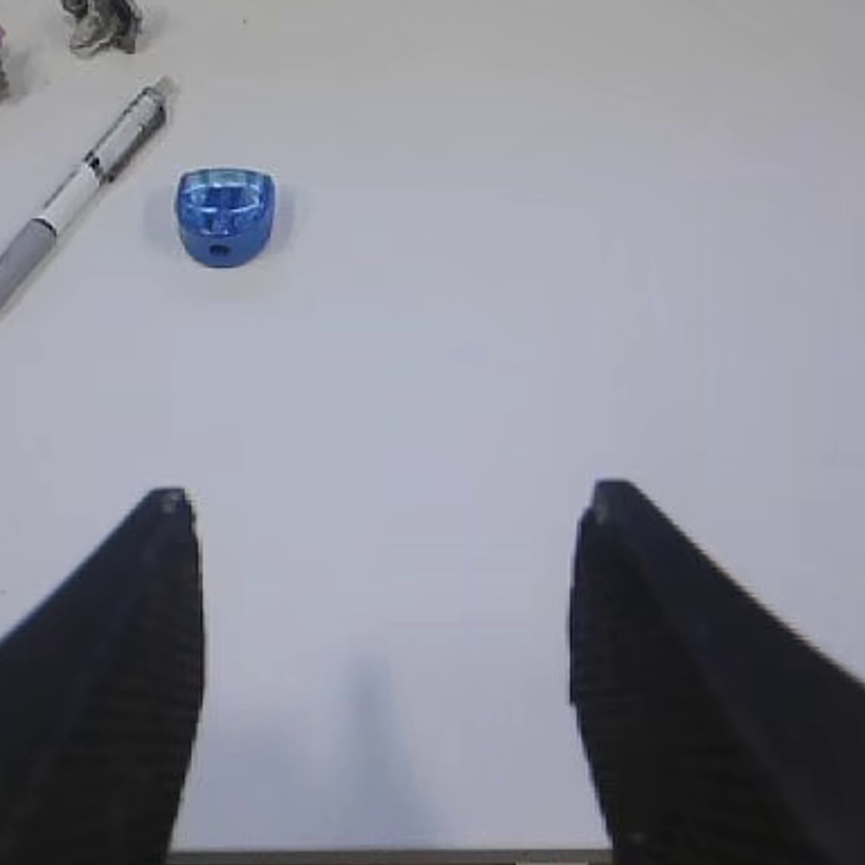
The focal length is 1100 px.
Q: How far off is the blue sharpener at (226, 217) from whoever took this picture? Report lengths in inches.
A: about 16.4 in
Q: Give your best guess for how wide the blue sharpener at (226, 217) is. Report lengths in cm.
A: about 3.6 cm
